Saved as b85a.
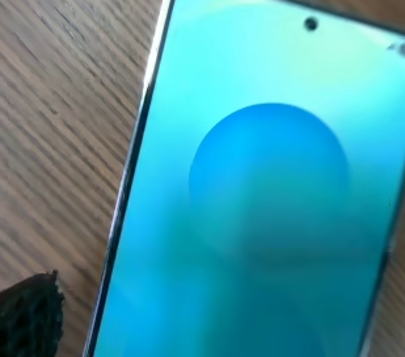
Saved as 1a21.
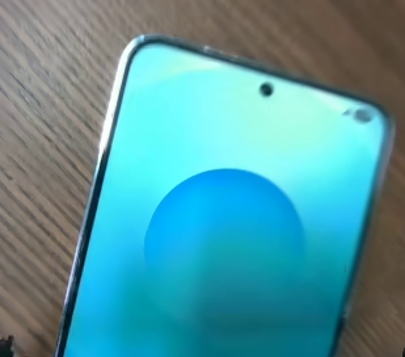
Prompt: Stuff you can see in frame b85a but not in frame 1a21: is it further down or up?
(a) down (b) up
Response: (a) down

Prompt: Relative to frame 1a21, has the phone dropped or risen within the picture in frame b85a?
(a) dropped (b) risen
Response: (b) risen

